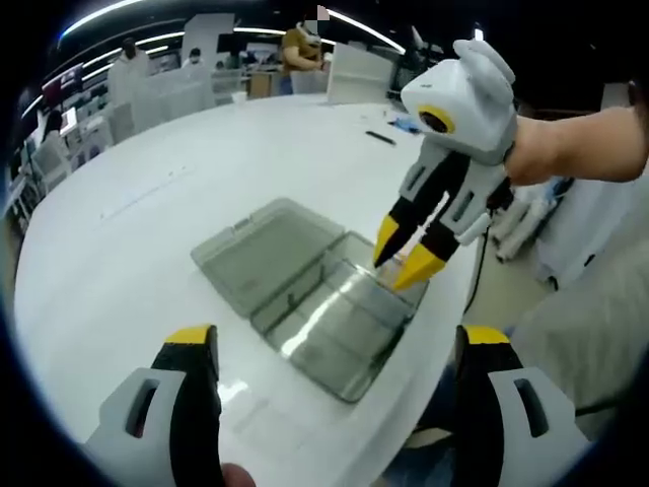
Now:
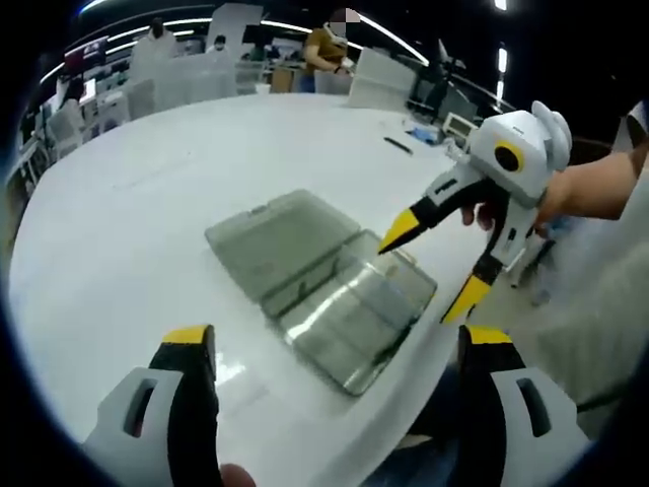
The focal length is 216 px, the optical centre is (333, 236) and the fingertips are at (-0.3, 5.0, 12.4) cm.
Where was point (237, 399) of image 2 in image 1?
[238, 417]
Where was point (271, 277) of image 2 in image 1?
[259, 291]
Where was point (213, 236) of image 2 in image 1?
[199, 256]
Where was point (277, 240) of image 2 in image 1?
[262, 253]
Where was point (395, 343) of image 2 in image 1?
[390, 344]
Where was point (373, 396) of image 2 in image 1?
[371, 401]
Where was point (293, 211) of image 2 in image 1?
[275, 221]
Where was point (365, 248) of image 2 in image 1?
[350, 250]
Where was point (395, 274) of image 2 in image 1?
[385, 274]
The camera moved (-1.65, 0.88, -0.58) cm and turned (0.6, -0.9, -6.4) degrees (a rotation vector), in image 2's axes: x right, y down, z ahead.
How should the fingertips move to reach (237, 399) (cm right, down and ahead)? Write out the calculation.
Same point in image 1: (238, 417)
Lens distortion: too large to triangulate
Estimated depth ≈ 13.9 cm
Right of the camera ≈ -8.8 cm
Down from the camera ≈ 14.8 cm
From the fingertips = (right, down, depth) − fingertips = (-8.8, 14.8, 13.9) − (-0.3, 5.0, 12.4) = (-8.5, 9.8, 1.5) cm
Is that point where the fingertips would close? no
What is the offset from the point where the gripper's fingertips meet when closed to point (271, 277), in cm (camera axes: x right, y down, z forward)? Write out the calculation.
Same point in image 1: (259, 291)
Lens distortion: too large to triangulate
Estimated depth ≈ 21.5 cm
Right of the camera ≈ -6.5 cm
Down from the camera ≈ 4.2 cm
From the fingertips = (right, down, depth) − fingertips = (-6.5, 4.2, 21.5) − (-0.3, 5.0, 12.4) = (-6.2, -0.8, 9.1) cm
Is that point where the fingertips would close? no
